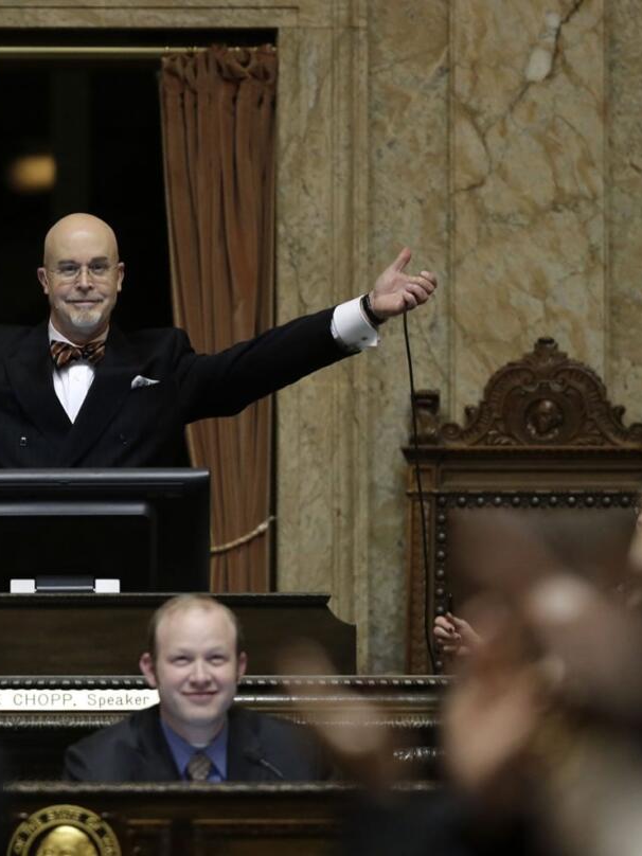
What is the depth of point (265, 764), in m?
9.023
